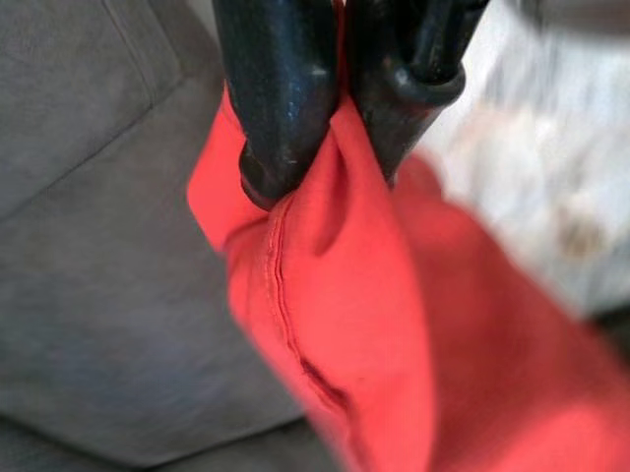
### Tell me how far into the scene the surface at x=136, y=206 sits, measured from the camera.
37.9 cm.

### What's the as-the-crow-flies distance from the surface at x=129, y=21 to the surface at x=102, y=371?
39.9 cm.

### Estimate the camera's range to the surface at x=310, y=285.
6.7 cm.

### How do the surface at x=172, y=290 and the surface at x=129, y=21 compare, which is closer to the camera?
The surface at x=129, y=21.

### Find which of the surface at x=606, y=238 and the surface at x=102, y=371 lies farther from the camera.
The surface at x=606, y=238.

